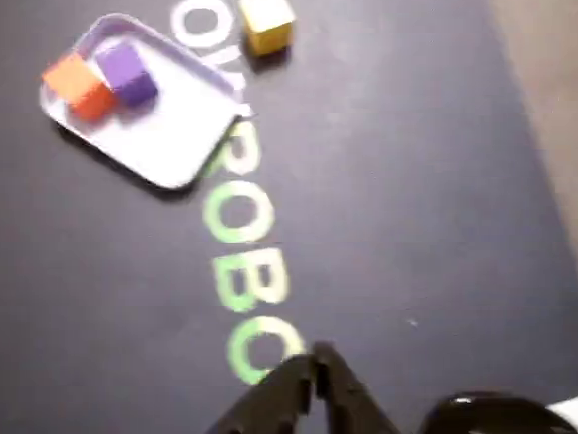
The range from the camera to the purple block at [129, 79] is 0.198 metres.
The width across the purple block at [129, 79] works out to 0.023 metres.
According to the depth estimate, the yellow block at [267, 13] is 0.216 metres from the camera.
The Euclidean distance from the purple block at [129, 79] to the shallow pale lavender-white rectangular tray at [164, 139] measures 0.039 metres.
